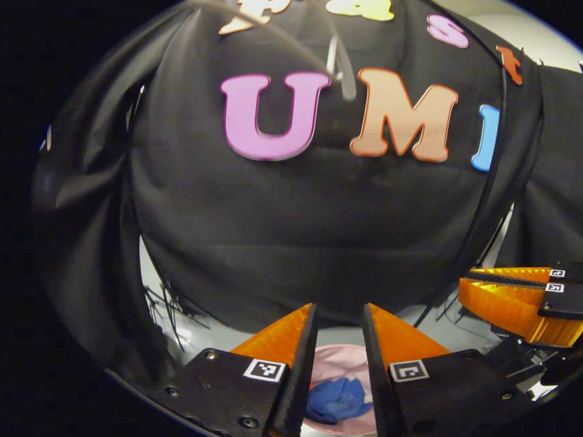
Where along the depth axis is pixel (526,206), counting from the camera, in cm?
45.1 cm
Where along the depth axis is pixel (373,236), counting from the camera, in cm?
63.0 cm
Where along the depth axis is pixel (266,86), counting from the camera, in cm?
46.3 cm
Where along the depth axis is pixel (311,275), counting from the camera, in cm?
69.9 cm
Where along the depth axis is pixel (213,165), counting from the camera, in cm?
56.1 cm
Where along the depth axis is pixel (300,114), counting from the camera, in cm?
48.8 cm
